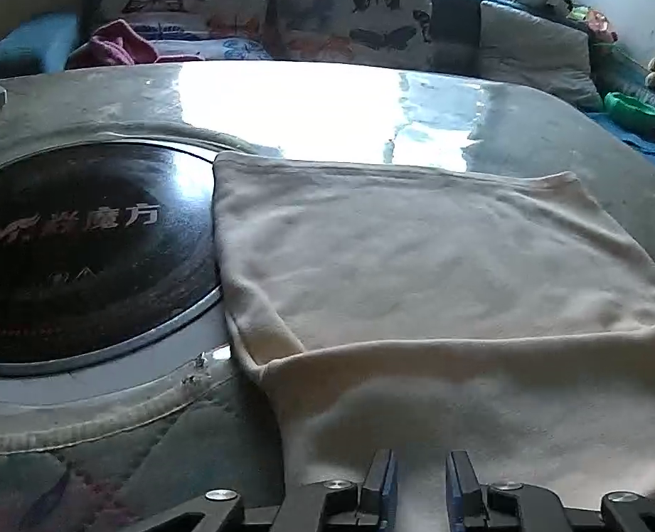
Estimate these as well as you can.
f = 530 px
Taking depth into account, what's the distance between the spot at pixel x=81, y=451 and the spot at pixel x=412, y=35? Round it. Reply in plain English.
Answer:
~200 cm
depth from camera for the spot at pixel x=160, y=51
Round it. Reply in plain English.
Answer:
Close to 146 cm.
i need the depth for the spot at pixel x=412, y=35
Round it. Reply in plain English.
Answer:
Roughly 189 cm.
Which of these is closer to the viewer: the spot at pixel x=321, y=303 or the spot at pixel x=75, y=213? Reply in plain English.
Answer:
Looks like the spot at pixel x=321, y=303.
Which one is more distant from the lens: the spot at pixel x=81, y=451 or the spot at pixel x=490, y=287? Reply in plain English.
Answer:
The spot at pixel x=490, y=287 is more distant.
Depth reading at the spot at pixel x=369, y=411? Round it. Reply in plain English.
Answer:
That's 18 cm.
